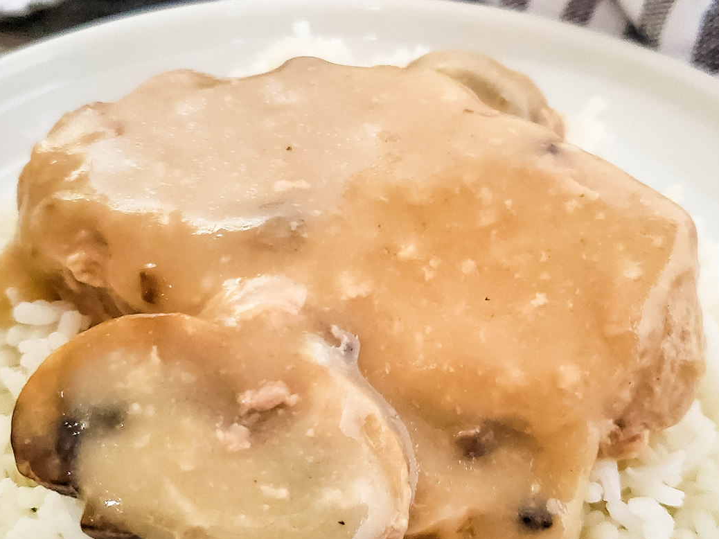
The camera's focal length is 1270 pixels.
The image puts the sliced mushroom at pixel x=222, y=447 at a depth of 7.3 inches.
